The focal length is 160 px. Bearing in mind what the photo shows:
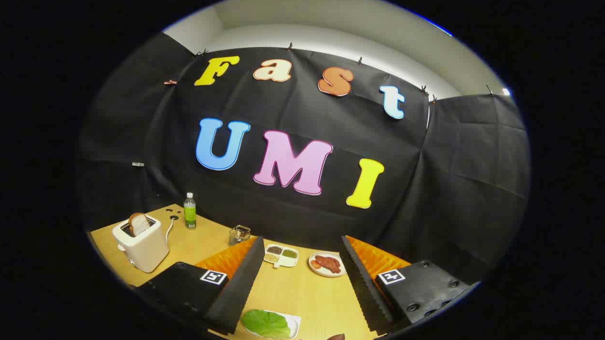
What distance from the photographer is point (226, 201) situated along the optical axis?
760 mm

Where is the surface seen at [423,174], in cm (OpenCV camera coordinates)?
(69.9, 2.3, 71.4)

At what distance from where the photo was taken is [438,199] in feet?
1.89

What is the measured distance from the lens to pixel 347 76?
0.74 meters

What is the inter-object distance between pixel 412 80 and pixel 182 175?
172.0 cm

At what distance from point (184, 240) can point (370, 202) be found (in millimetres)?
934

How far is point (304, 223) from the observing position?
2.511ft

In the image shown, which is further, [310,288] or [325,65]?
[325,65]

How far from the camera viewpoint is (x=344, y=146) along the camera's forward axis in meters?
0.76

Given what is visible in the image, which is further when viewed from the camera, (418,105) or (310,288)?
(418,105)

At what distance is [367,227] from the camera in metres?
0.77

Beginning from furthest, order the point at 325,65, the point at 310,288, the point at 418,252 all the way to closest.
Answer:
1. the point at 325,65
2. the point at 418,252
3. the point at 310,288

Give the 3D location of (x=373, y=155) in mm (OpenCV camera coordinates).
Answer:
(366, -89, 757)

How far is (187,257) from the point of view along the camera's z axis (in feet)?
1.22

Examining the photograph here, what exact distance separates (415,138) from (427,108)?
0.32 metres

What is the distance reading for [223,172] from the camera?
0.76 m

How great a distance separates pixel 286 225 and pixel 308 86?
2.811ft
